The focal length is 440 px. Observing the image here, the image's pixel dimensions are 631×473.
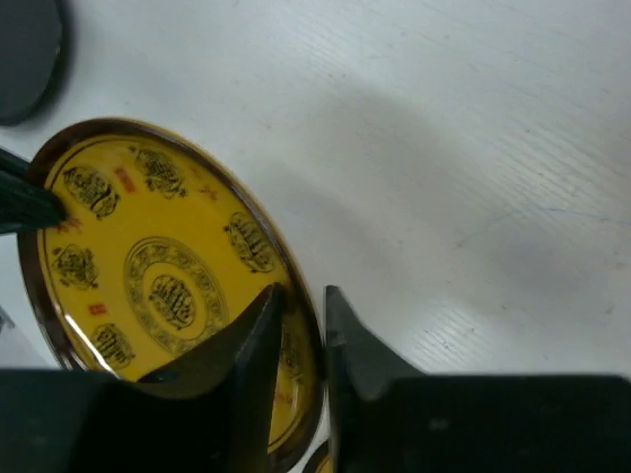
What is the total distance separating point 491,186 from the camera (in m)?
0.232

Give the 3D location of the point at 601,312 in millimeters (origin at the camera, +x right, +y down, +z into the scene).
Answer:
(140, 37, 212)

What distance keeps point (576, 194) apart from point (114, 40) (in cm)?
34.1

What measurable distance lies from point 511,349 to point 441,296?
0.148 feet

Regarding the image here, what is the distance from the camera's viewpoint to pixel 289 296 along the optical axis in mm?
139

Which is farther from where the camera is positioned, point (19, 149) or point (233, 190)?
point (19, 149)

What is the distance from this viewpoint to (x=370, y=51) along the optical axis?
0.258 m

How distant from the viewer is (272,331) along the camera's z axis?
0.368 ft

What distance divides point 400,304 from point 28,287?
0.617 ft

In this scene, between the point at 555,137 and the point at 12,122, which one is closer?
the point at 555,137

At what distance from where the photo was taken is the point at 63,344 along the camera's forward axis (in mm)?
201

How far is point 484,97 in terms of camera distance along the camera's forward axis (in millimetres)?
232

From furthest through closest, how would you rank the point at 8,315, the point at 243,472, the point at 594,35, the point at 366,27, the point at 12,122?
the point at 8,315
the point at 12,122
the point at 366,27
the point at 594,35
the point at 243,472

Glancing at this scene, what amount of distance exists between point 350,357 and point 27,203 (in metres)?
0.152

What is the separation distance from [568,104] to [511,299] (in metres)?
0.102

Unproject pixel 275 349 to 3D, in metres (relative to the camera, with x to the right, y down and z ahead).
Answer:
(-0.011, 0.030, 0.118)

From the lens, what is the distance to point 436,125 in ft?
0.798

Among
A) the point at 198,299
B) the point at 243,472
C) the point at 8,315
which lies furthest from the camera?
the point at 8,315

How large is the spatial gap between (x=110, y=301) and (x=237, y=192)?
0.305ft

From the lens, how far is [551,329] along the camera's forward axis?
0.726 feet

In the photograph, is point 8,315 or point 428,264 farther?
point 8,315

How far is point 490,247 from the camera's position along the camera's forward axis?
0.764ft

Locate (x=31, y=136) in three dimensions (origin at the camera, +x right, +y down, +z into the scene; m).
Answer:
(-0.254, -0.090, 0.396)
